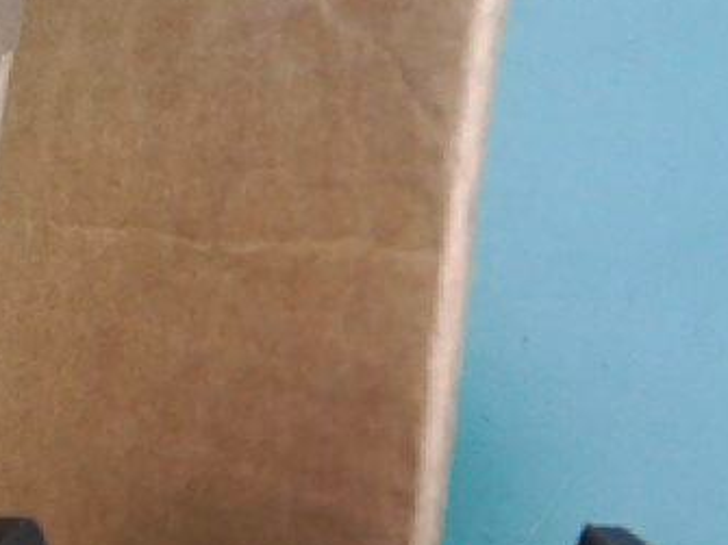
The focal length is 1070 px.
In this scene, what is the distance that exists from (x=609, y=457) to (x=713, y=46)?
8.1 centimetres

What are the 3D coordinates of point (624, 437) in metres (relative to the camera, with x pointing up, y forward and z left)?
(-0.032, 0.208, -0.050)

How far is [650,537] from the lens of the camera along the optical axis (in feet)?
0.68

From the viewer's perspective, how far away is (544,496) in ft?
0.68

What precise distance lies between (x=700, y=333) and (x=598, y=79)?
0.171ft

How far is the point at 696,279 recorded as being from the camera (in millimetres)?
210

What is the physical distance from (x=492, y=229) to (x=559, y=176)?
16 mm

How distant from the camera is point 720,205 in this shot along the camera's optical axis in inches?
8.31

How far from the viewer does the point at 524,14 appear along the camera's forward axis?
21.0cm

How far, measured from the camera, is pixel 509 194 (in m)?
0.21

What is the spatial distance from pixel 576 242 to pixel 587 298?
1.1cm

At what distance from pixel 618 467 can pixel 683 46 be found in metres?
0.08

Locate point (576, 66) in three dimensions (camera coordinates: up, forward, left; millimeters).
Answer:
(39, 210, -40)

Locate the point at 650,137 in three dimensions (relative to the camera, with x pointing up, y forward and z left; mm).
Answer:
(26, 211, -54)

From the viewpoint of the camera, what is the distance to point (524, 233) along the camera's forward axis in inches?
8.21

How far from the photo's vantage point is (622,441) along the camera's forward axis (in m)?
0.21

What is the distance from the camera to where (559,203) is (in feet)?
0.69
